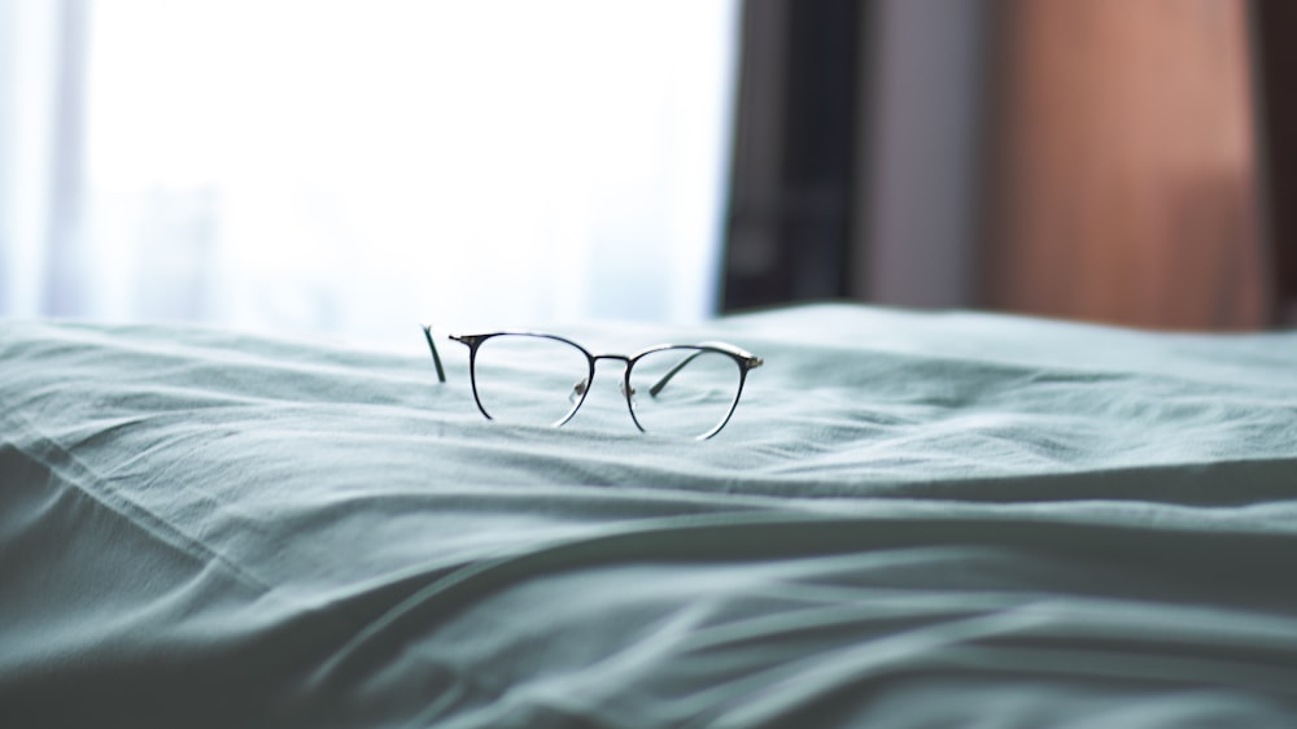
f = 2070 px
> What is the longest measurement of the eyeglass frame near (592,363)? (in inches) No need to be exact.
Roughly 5 inches
> How far back from the lens is the eyeglasses near (568,378)? (in inches) No need to be exact.
Roughly 37 inches
> Along whichever side is longest, how long is the eyeglasses near (568,378)? (in inches) No need to be exact.
Roughly 6 inches
